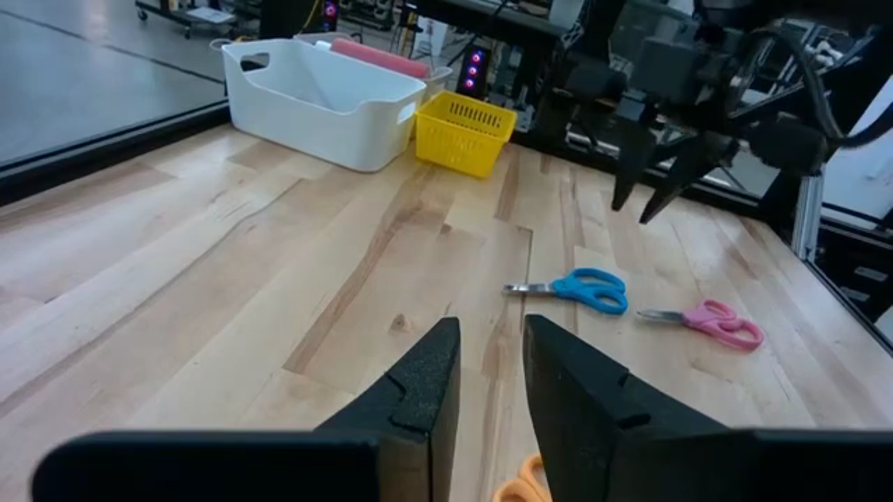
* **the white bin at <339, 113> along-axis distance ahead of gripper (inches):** 15
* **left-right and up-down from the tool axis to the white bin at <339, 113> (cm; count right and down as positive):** (-12, -4)
